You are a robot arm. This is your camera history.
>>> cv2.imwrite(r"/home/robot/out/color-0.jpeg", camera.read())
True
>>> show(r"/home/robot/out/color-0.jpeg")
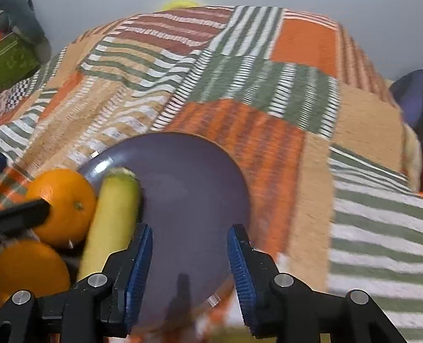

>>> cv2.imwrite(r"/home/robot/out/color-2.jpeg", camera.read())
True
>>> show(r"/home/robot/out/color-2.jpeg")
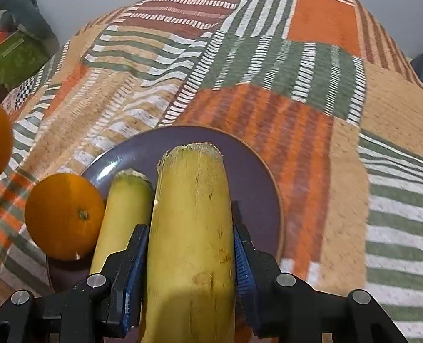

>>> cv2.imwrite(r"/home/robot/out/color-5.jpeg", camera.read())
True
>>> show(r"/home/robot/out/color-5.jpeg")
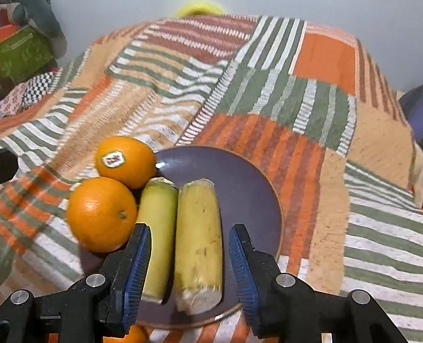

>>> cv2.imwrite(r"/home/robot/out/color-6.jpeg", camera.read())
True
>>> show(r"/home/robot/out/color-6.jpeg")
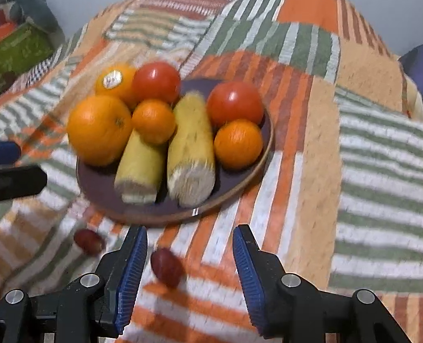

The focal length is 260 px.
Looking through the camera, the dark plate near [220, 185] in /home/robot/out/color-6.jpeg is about 190 millimeters away.
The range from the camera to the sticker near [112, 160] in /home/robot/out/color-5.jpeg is 220 millimeters.
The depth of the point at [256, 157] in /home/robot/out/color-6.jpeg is 191 millimeters.
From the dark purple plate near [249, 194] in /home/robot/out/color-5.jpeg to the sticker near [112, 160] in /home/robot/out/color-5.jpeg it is 131 millimeters.
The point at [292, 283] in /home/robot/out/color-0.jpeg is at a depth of 76 millimeters.
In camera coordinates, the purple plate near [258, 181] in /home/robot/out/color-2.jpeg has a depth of 181 millimeters.
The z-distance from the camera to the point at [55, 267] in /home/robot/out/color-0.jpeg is 145 millimeters.
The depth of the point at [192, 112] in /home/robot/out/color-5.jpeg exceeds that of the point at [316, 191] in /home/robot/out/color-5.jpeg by 83 millimeters.
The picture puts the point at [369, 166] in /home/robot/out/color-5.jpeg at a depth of 314 millimeters.
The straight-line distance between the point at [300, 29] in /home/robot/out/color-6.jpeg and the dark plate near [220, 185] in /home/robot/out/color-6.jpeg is 310 millimeters.
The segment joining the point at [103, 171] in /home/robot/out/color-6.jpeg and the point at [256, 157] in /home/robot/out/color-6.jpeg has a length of 142 millimeters.
